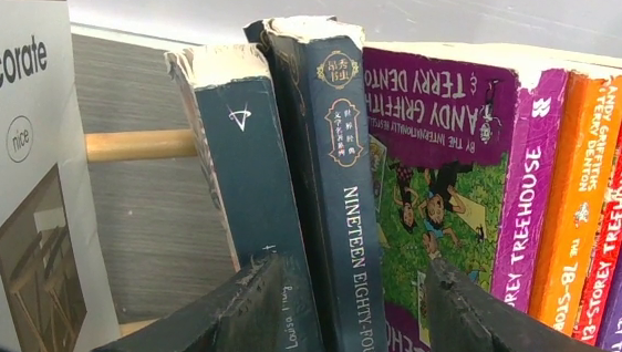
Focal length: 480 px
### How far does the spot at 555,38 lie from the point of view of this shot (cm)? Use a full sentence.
From the lens, the spot at 555,38 is about 42.1 cm away.

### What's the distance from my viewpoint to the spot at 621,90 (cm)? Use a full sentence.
The spot at 621,90 sits 16.0 cm from the camera.

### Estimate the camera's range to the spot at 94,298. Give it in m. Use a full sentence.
The spot at 94,298 appears at a camera distance of 0.249 m.

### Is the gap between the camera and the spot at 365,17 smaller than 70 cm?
yep

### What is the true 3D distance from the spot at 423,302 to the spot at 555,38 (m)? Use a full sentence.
The estimated distance from the spot at 555,38 to the spot at 423,302 is 0.320 m.

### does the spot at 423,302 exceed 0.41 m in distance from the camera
nope

